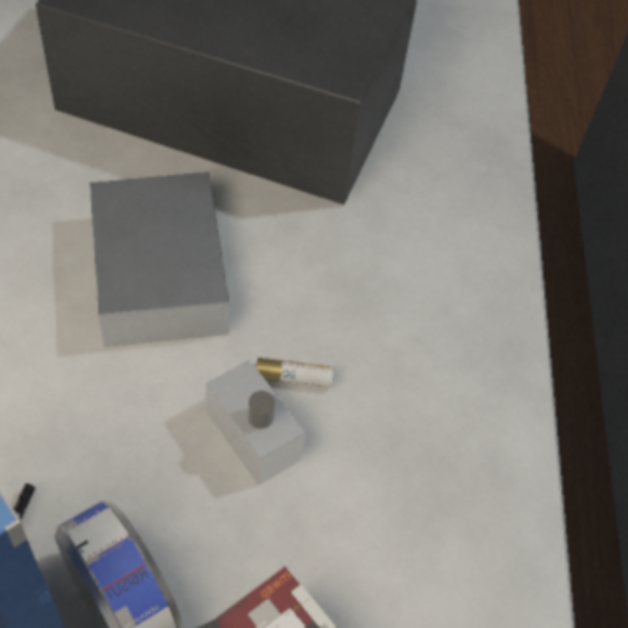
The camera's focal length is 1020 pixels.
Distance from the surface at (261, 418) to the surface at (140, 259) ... 146 mm
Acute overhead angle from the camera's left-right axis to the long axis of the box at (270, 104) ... 21 deg
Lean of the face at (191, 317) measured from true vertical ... 0 deg
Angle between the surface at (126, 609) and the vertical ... 52 deg
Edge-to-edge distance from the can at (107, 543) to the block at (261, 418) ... 89 mm
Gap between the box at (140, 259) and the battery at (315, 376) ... 29 mm
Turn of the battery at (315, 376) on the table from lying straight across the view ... 5 deg
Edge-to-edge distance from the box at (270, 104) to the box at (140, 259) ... 40 mm
